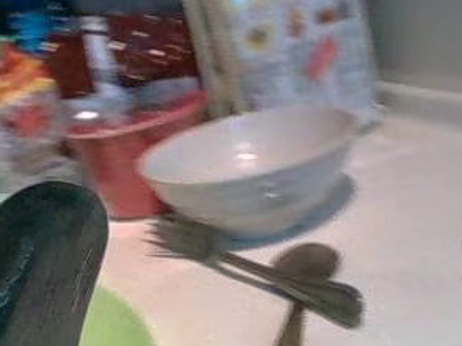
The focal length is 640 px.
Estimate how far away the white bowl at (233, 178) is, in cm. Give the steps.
Real size ≈ 12.4 cm
Endpoints: (157, 194), (345, 157)
Size in pixels = √((345 − 157)² + (194 − 157)²) = 192 px
Distance from the camera = focal length × real size ÷ size in pixels = 640 × 12.4 ÷ 192 = 41.3 cm
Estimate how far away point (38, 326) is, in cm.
7.3
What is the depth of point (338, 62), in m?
0.573
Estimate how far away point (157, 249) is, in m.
0.457
